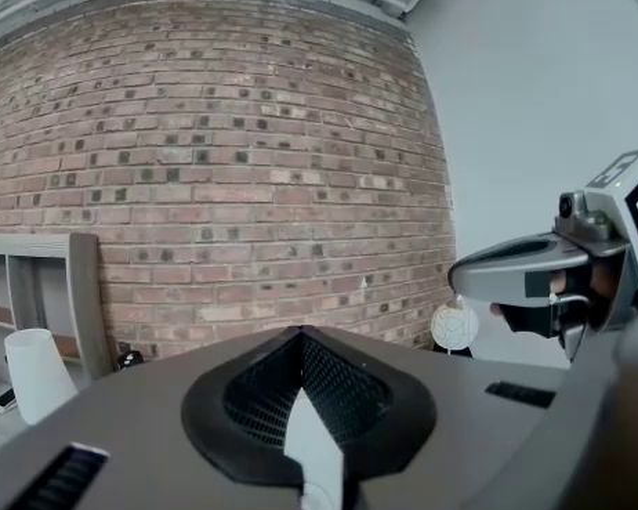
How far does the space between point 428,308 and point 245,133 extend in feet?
3.209

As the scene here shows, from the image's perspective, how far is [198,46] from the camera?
0.448 m

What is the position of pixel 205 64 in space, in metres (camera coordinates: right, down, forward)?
(-0.379, -0.641, 0.470)

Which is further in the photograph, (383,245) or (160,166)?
(383,245)

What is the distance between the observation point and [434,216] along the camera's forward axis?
2.775 feet

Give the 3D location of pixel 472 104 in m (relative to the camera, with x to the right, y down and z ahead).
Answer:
(0.701, -0.635, 0.672)

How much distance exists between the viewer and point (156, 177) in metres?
0.463

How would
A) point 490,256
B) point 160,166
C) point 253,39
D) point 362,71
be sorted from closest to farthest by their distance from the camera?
point 490,256 < point 160,166 < point 253,39 < point 362,71

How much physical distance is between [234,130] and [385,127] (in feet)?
1.937

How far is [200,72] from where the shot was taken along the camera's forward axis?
469 mm

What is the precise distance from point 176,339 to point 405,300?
2.631ft

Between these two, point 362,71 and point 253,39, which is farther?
point 362,71

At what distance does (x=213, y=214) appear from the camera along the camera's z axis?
0.532 m

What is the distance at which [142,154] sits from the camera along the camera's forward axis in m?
0.438

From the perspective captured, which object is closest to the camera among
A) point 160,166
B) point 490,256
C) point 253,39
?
point 490,256

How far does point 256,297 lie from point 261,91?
67.0 centimetres

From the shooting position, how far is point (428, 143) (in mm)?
832

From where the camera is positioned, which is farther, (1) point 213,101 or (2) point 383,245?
(2) point 383,245

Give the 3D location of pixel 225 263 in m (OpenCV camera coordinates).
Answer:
(-0.261, 0.027, 0.554)

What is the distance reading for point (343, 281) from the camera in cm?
69.2

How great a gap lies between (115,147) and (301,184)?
1.970ft

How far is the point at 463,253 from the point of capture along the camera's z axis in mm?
867

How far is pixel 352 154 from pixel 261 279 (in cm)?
52.7
